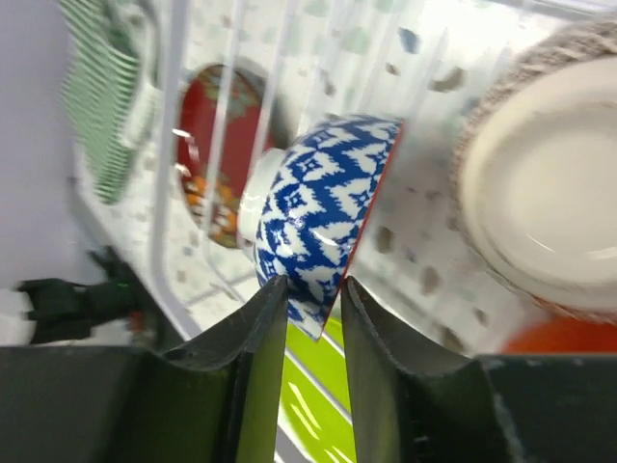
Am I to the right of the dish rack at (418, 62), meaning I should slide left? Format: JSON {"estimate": false}
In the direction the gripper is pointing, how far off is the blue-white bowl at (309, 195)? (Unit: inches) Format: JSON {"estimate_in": 0.5}
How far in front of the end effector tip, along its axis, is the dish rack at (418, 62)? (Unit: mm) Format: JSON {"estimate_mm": 129}
